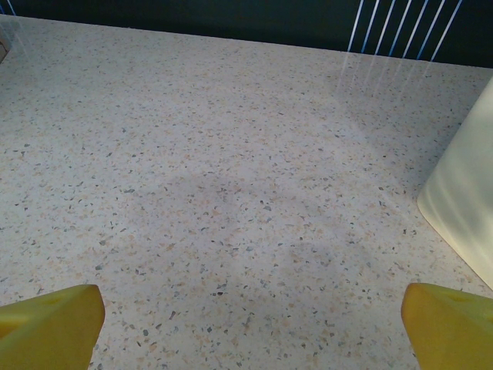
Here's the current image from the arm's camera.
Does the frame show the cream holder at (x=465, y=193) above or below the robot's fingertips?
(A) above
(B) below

(A) above

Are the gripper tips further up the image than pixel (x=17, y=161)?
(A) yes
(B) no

(B) no

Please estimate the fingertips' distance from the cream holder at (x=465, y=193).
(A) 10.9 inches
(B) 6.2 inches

(B) 6.2 inches

